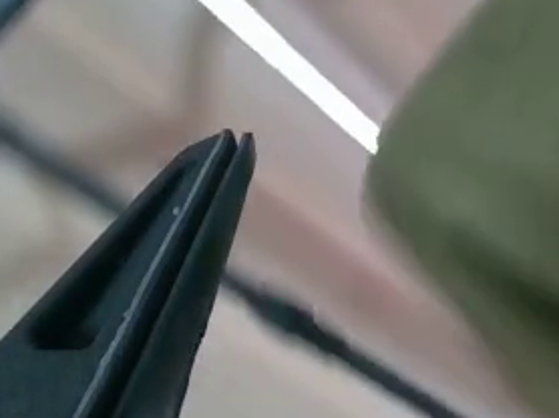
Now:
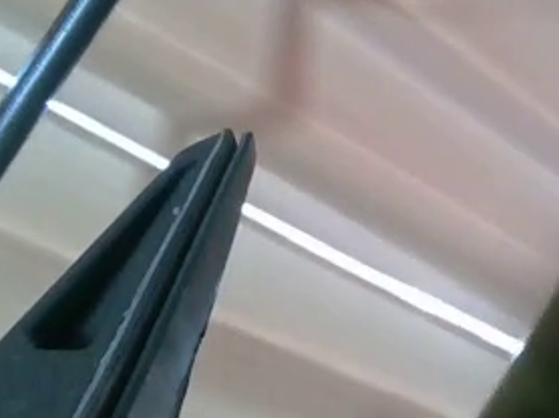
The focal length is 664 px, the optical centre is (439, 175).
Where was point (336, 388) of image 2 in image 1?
[333, 254]
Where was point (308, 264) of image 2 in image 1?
[333, 127]
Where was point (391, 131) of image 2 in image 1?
[438, 17]
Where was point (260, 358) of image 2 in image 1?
[268, 208]
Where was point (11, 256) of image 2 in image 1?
[55, 54]
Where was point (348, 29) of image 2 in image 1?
out of view
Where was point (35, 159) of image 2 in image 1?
out of view
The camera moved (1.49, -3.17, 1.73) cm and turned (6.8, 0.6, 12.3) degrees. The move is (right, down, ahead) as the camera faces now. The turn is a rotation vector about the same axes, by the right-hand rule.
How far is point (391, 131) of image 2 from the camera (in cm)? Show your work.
Same point in image 1: (438, 17)
Lens distortion: small
Without the rotation = (438, 17) rotated by (-6.8, -0.6, -12.3) degrees = (407, 102)
Shift in y = 102 - 131 = -29 px
Pixels from centre = 102 - 175 = -73 px
Depth = (focal length · move down - pixels from centre · move ahead) / shift = (664 · (-3.17) - (-73) · 1.73) / (-29) = (-2104.88 - (-126.29)) / (-29) = -1978.59 / (-29) = 68.2 cm
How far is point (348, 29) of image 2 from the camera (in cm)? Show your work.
Same point in image 1: out of view, so can't triangulate
Estimated depth ≈ 62.2 cm
